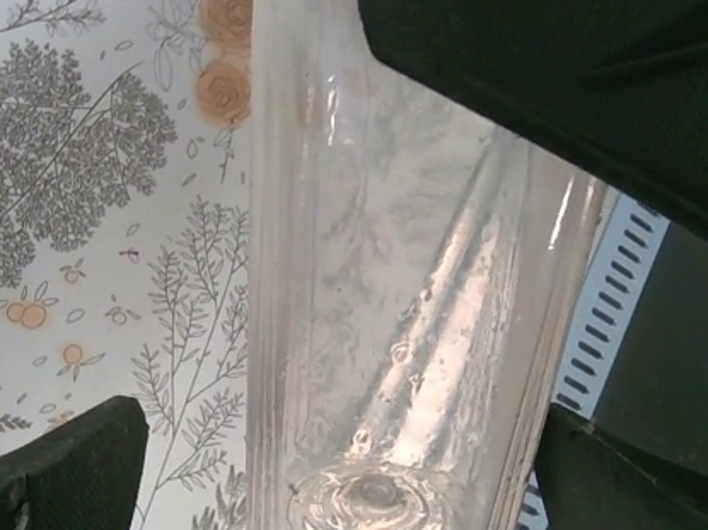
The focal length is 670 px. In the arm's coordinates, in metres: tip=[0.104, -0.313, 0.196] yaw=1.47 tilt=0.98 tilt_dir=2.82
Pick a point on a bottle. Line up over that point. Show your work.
Bottle: pixel (447, 379)
Going straight down, the gripper lands at: (335, 412)
Gap right in the picture ~ 0.016 m
Gap up in the picture ~ 0.008 m
Picture right, in the arm's axes = (cos(yaw), sin(yaw)) = (cos(1.47), sin(1.47)) = (0.101, 0.995)
Picture up, in the arm's axes = (-sin(yaw), cos(yaw)) = (-0.995, 0.101)
Move = gap right * picture right + gap up * picture up = 0.016 * (0.101, 0.995) + 0.008 * (-0.995, 0.101) = (-0.006, 0.017) m
Target = tip + move = (0.104, -0.313) + (-0.006, 0.017) = (0.098, -0.296) m
Distance to move = sqrt((-0.006)**2 + 0.017**2) = 0.018 m
Lined up before moving (within 0.02 m)? 0.018 < 0.02, so yes
